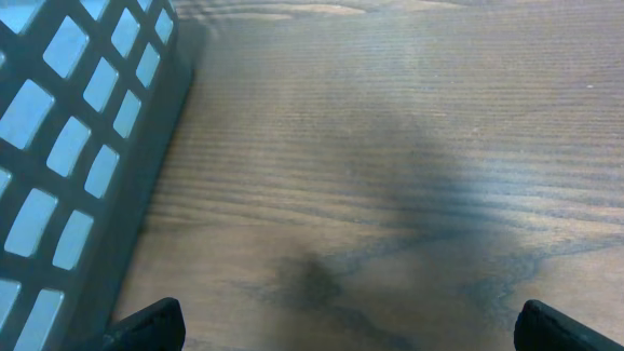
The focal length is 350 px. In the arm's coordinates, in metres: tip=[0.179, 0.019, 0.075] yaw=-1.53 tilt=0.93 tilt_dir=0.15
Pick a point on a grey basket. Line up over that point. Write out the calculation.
Grey basket: at (96, 69)
Spot straight below the gripper: (366, 341)
Error right in the picture ≈ -0.120 m
Error up in the picture ≈ 0.111 m
Picture right, in the arm's axes = (cos(yaw), sin(yaw)) = (cos(-1.53), sin(-1.53)) = (0.041, -0.999)
Picture up, in the arm's axes = (-sin(yaw), cos(yaw)) = (0.999, 0.041)
Move = error right · picture right + error up · picture up = -0.120 · (0.041, -0.999) + 0.111 · (0.999, 0.041) = (0.106, 0.124) m
New position = tip + move = (0.179, 0.019) + (0.106, 0.124) = (0.285, 0.143) m
Length of the move = √(0.106² + 0.124²) = 0.163 m
Lined up to begin with (within 0.02 m)? 0.163 ≥ 0.02, so no
